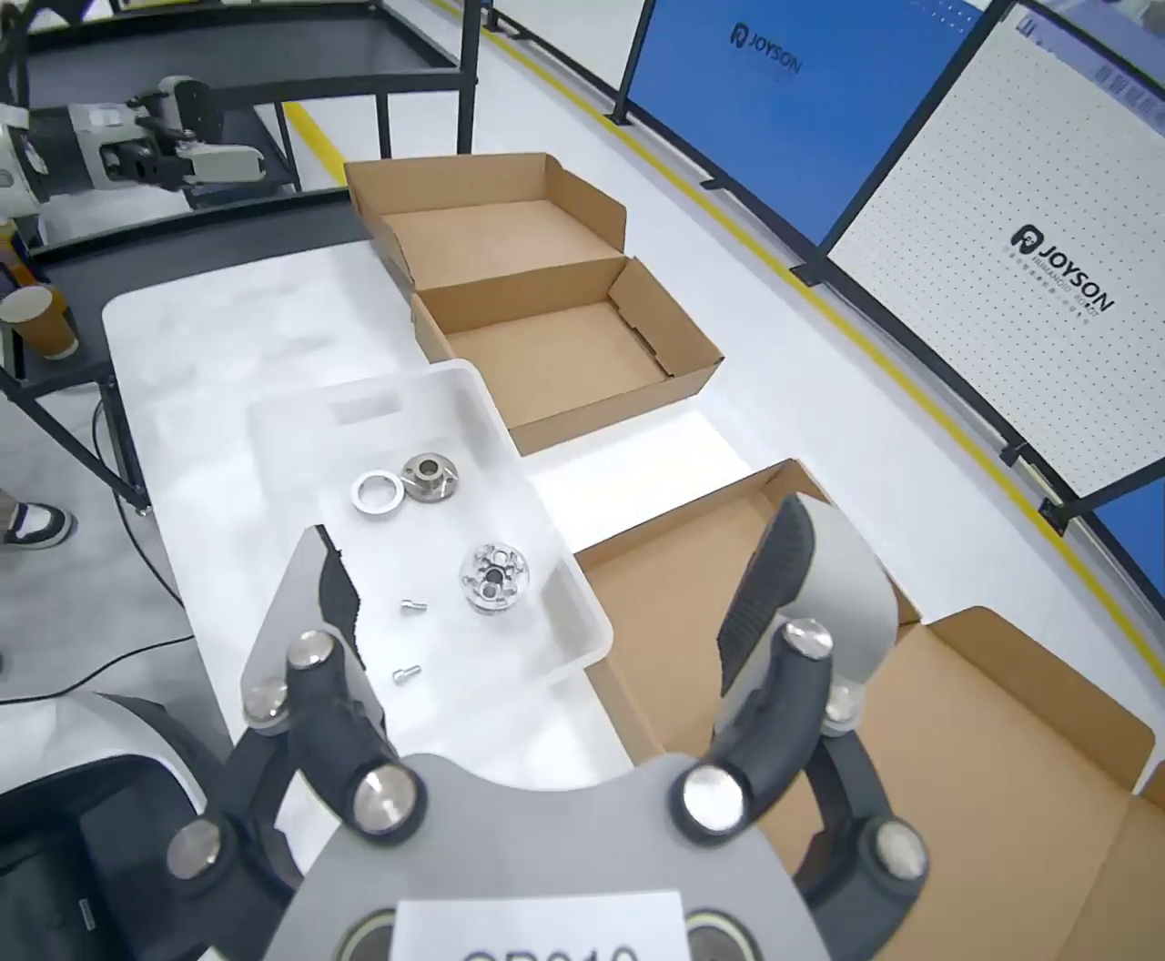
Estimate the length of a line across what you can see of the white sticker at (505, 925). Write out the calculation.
Physical size ≈ 3.2 cm
Edge pixels: (394, 925), (684, 925)
Size in pixels = 684 - 394 = 290 px
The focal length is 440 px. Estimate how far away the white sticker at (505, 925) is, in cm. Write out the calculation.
Depth = focal length · physical size / size in pixels = 440 · 3.2 / 290 = 4.9 cm
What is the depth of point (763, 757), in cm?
6.3
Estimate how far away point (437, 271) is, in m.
0.525
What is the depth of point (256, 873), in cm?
6.1
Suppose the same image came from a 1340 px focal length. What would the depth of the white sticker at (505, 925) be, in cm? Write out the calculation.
Depth = focal length · physical size / size in pixels = 1340 · 3.2 / 290 = 14.8 cm
